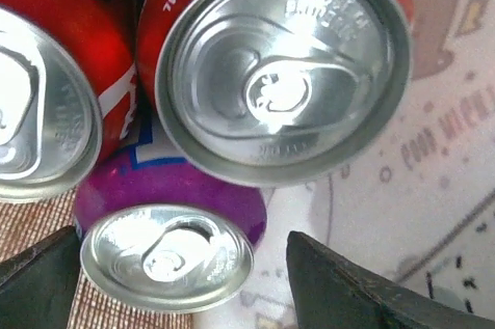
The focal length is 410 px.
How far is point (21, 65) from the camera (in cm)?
8.3
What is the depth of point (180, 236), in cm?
11.6
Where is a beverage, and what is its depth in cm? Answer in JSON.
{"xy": [295, 11], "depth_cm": 7.5}
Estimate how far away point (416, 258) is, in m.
0.118
